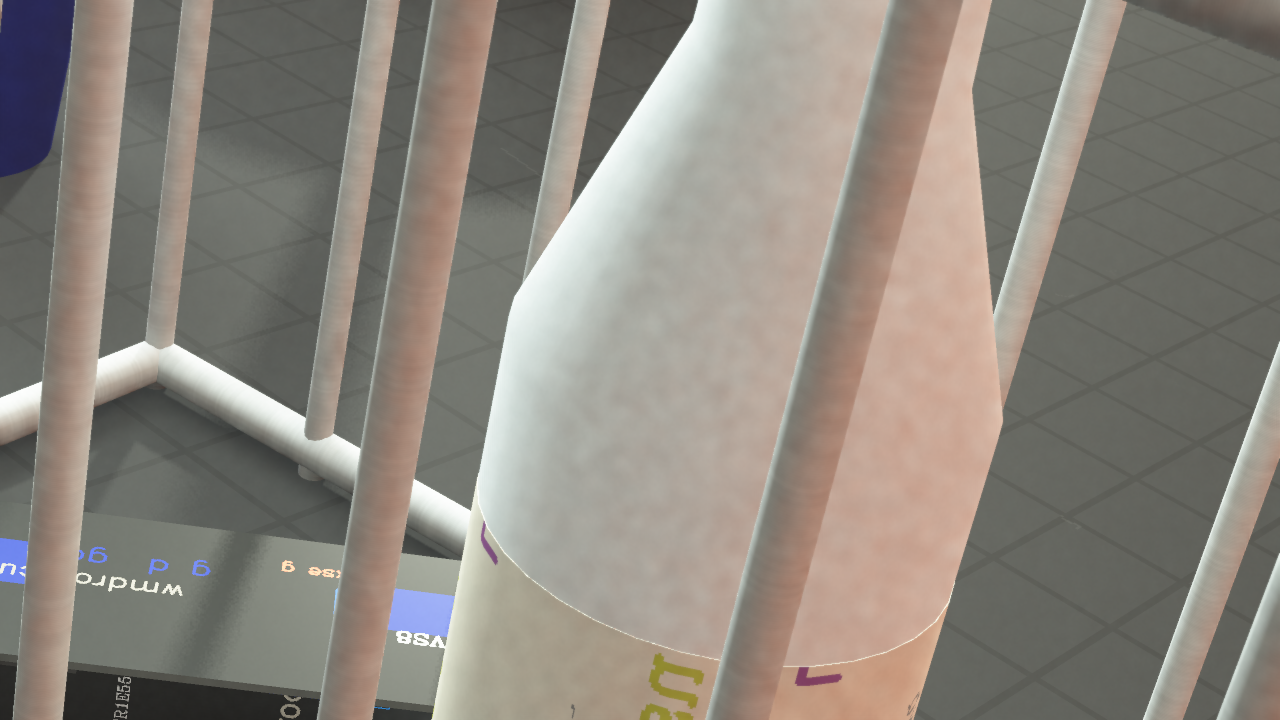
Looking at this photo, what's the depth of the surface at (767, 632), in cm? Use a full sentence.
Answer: From the viewpoint of this photo, the surface at (767, 632) is 22.6 centimetres away.
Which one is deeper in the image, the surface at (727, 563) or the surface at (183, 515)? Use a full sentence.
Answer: Of the surface at (183, 515) and the surface at (727, 563), the one sitting further away is the surface at (183, 515).
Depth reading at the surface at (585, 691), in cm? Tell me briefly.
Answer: The surface at (585, 691) is at a depth of 27.7 centimetres.
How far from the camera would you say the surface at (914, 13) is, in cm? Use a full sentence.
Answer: From the viewpoint of this photo, the surface at (914, 13) is 19.7 centimetres away.
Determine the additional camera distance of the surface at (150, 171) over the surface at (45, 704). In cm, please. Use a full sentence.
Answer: Along the optical axis, the surface at (150, 171) is offset behind the surface at (45, 704) by 32.1 centimetres.
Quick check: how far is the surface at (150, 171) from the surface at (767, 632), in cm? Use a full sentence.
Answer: The distance separating the surface at (150, 171) and the surface at (767, 632) is roughly 42.0 centimetres.
